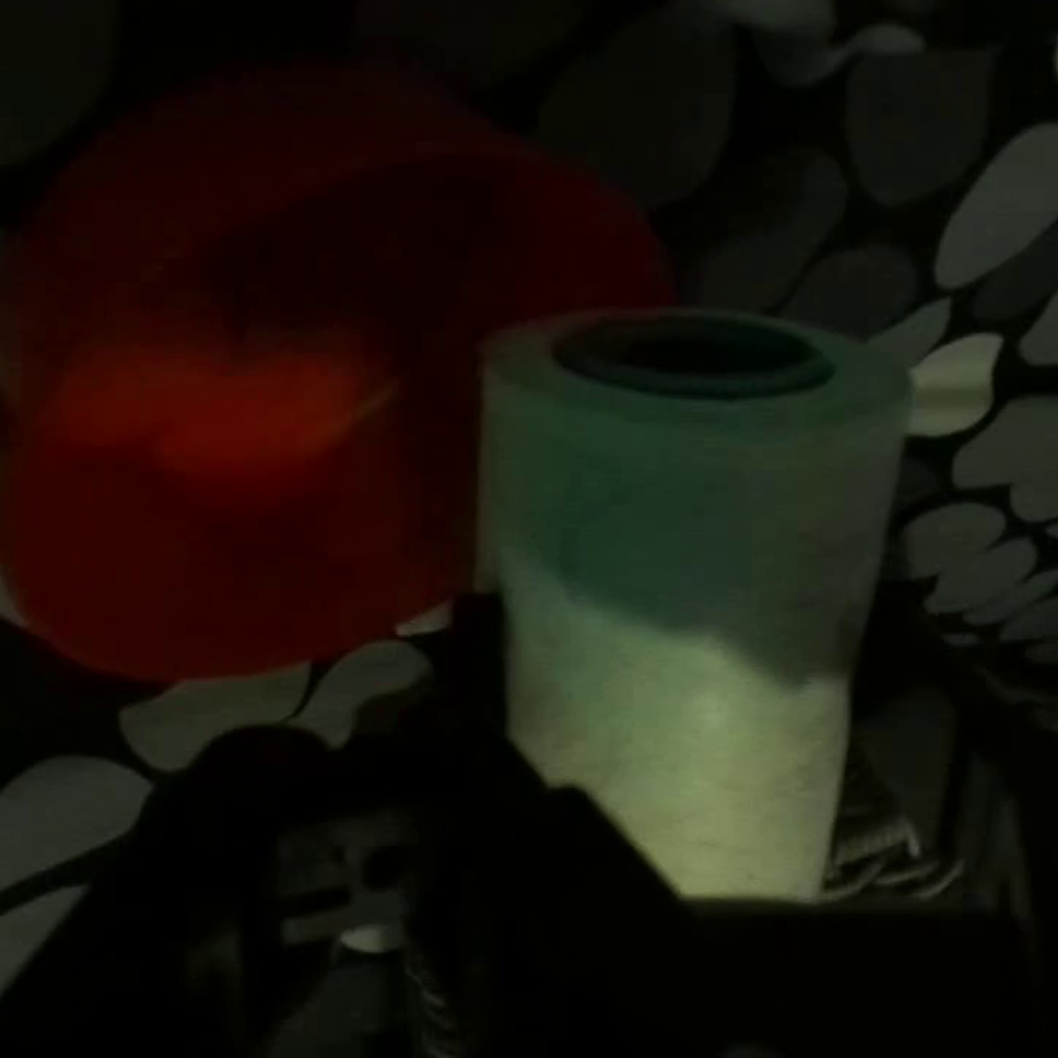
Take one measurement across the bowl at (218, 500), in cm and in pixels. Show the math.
Physical size ≈ 11.5 cm
Opposite edges: (70, 658), (457, 103)
Size in the image = √((457 - 70)² + (658 - 103)²) = 677 px
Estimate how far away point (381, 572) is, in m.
0.225
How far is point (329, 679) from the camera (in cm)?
30.2
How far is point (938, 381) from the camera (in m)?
0.318
